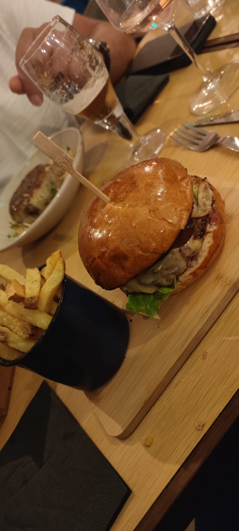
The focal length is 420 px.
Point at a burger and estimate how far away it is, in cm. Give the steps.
Pixel: (152, 232)
Edge pixels: (102, 287), (204, 178)
Apparent size = √((204 − 102)² + (287 − 178)²) = 149 px
Physical size ≈ 12.3 cm
Depth = focal length × physical size ÷ apparent size = 420 × 12.3 ÷ 149 = 34.7 cm
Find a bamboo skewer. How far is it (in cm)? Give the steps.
Pixel: (64, 162)
Edge pixels: (35, 135), (107, 202)
Apparent size = √((107 − 35)² + (202 − 135)²) = 98 px
Physical size ≈ 7.3 cm
Depth = focal length × physical size ÷ apparent size = 420 × 7.3 ÷ 98 = 31.3 cm
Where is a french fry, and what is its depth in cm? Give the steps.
Pixel: (51, 285)
Edge pixels: (41, 311), (62, 258)
Apparent size = √((62 − 41)² + (311 − 258)²) = 57 px
Physical size ≈ 4.4 cm
Depth = focal length × physical size ÷ apparent size = 420 × 4.4 ÷ 57 = 32.4 cm
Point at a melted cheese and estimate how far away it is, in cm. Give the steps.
Pixel: (165, 269)
Edge pixels: (132, 291), (201, 242)
Apparent size = √((201 − 132)² + (291 − 242)²) = 85 px
Physical size ≈ 7.1 cm
Depth = focal length × physical size ÷ apparent size = 420 × 7.1 ÷ 85 = 35.1 cm
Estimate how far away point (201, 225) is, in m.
0.362
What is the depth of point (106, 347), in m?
0.366
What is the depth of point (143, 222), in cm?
32.8
